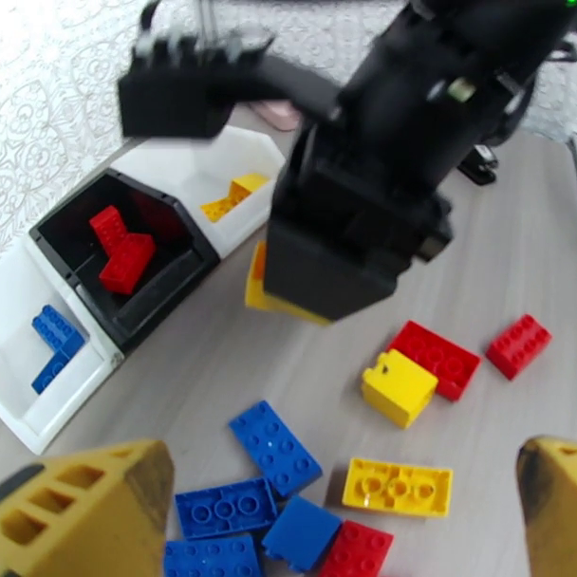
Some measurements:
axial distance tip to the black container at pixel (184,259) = 229 mm
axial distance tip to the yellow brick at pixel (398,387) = 128 mm
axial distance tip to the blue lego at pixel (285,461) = 90 mm
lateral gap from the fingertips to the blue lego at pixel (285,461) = Left 34 mm
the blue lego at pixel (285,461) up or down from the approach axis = Down
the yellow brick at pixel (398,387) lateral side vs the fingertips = Right
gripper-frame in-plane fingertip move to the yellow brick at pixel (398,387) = Right 38 mm, down 93 mm
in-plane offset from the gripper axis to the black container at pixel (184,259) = Left 129 mm, down 49 mm
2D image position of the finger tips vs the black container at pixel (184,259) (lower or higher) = Lower
